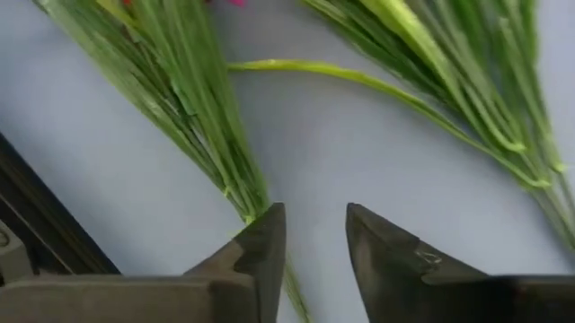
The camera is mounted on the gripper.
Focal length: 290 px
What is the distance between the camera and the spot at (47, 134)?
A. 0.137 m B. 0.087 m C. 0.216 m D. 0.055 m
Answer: A
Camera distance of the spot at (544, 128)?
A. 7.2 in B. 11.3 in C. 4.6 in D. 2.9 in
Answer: C
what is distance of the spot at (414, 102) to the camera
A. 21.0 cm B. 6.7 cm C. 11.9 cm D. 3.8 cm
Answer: C
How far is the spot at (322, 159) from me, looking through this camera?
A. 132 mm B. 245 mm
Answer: A
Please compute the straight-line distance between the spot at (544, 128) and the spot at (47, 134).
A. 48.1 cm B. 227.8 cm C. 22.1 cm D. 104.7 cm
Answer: C
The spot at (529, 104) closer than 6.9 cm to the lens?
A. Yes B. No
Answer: B
